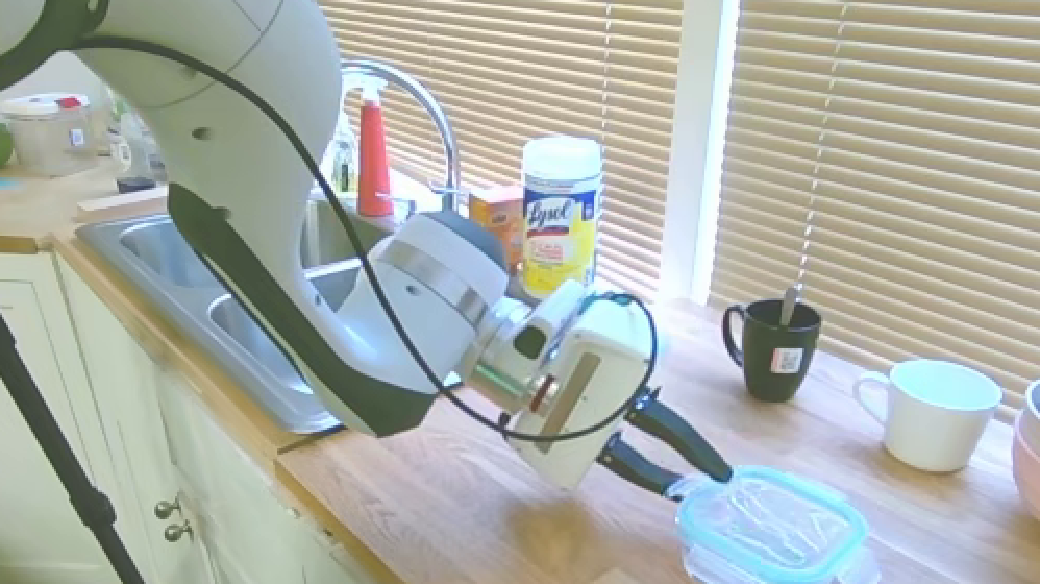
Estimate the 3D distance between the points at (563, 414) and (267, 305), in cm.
28.9
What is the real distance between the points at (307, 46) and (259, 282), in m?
0.134
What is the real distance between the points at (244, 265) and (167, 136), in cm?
7.8
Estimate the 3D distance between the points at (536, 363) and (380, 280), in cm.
14.3
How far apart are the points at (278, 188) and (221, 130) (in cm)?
4.4
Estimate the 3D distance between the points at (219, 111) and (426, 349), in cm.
22.4
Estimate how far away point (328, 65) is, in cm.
43.6
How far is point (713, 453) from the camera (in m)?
0.675
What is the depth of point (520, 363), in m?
0.661
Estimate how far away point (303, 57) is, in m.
0.416
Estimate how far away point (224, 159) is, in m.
0.425
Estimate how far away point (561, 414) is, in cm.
70.6
